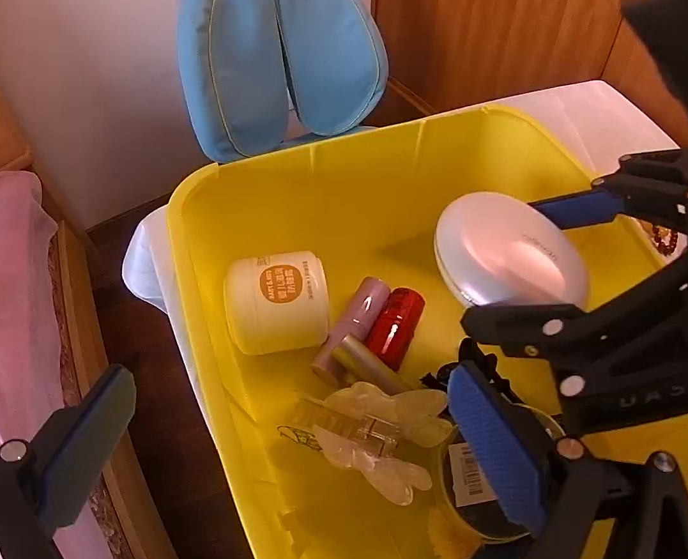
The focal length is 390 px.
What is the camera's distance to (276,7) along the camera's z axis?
583 mm

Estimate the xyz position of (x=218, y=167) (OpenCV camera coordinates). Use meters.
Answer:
(-0.060, -0.055, 0.178)

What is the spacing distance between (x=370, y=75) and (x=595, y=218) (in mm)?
696

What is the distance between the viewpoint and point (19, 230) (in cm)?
56.1

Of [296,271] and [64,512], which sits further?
[296,271]

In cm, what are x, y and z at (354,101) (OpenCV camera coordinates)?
(3.0, -38.3, 78.6)

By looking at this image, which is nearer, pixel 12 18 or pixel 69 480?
pixel 69 480

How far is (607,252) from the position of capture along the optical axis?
198 mm

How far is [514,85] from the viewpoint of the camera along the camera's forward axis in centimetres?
76.4

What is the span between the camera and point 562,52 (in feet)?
1.993

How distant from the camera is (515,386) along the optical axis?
0.248 m

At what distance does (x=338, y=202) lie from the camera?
23.5 centimetres

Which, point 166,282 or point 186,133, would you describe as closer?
point 166,282

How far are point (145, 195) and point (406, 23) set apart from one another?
97.6cm

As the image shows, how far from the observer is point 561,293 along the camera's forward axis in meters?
0.152

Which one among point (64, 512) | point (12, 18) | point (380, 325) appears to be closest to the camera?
point (64, 512)

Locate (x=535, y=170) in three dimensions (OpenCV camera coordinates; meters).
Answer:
(0.131, -0.070, 0.235)

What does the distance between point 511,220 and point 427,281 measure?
123 millimetres

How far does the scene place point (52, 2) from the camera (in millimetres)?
524

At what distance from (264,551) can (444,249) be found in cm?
13.6

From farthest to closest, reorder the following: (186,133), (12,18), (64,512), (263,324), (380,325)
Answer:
(186,133) → (12,18) → (380,325) → (263,324) → (64,512)

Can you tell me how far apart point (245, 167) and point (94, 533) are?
1.928ft

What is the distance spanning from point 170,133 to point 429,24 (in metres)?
0.810
